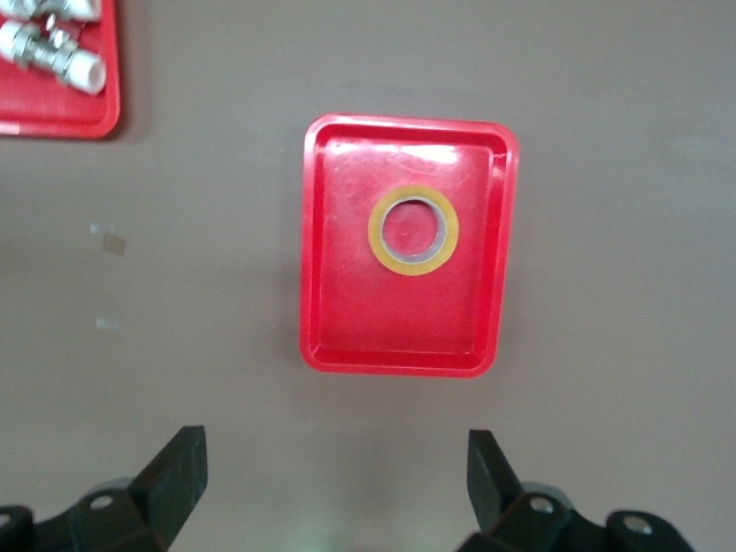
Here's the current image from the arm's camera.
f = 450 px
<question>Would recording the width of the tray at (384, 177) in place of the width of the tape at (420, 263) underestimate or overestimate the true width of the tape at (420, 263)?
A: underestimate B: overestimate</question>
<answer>B</answer>
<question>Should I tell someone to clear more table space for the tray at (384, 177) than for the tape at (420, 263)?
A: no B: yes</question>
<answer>B</answer>
